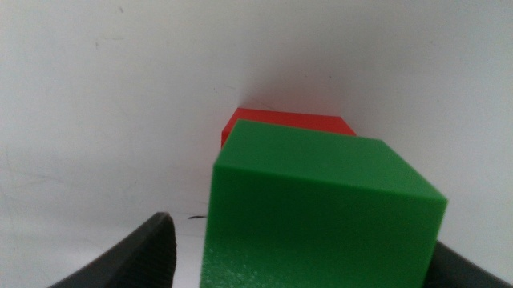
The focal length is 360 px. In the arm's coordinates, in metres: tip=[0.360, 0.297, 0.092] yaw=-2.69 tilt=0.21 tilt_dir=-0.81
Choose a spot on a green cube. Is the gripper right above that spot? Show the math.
Green cube: at (321, 212)
Going straight down, the gripper lands at: (276, 195)
Error right in the picture ≈ 0.010 m
Error up in the picture ≈ 0.026 m (as if seen from straight overhead; perspective puts the point's pixel below the landing spot)
Picture right, in the arm's axes = (cos(yaw), sin(yaw)) = (cos(-2.69), sin(-2.69)) = (-0.900, -0.436)
Picture up, in the arm's axes = (-sin(yaw), cos(yaw)) = (0.436, -0.900)
Move = error right * picture right + error up * picture up = 0.010 * (-0.900, -0.436) + 0.026 * (0.436, -0.900) = (0.002, -0.028) m
New position = tip + move = (0.360, 0.297) + (0.002, -0.028) = (0.362, 0.269) m
Length of the move = sqrt(0.002^2 + (-0.028)^2) = 0.028 m
Lined up (within 0.02 m)? 0.028 >= 0.02, so no
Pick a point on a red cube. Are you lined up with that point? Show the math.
Red cube: at (304, 121)
Going straight down, the gripper lands at: (276, 195)
Error right in the picture ≈ 0.013 m
Error up in the picture ≈ 0.037 m
Picture right, in the arm's axes = (cos(yaw), sin(yaw)) = (cos(-2.69), sin(-2.69)) = (-0.900, -0.436)
Picture up, in the arm's axes = (-sin(yaw), cos(yaw)) = (0.436, -0.900)
Move = error right * picture right + error up * picture up = 0.013 * (-0.900, -0.436) + 0.037 * (0.436, -0.900) = (0.004, -0.039) m
New position = tip + move = (0.360, 0.297) + (0.004, -0.039) = (0.364, 0.258) m
Length of the move = sqrt(0.004^2 + (-0.039)^2) = 0.039 m
Lined up (within 0.02 m)? 0.039 >= 0.02, so no
